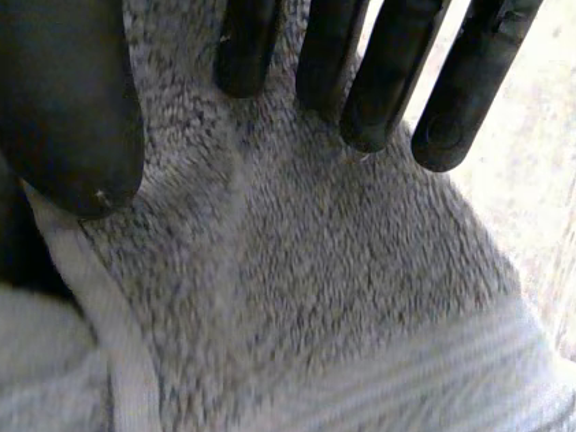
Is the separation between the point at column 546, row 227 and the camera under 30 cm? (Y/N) N
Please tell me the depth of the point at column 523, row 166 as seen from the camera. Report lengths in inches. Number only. 21.5
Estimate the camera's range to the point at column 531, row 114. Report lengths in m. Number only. 0.545
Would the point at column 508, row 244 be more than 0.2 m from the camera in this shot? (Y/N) Y
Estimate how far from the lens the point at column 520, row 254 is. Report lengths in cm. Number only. 54.6
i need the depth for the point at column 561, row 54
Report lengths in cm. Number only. 53.2
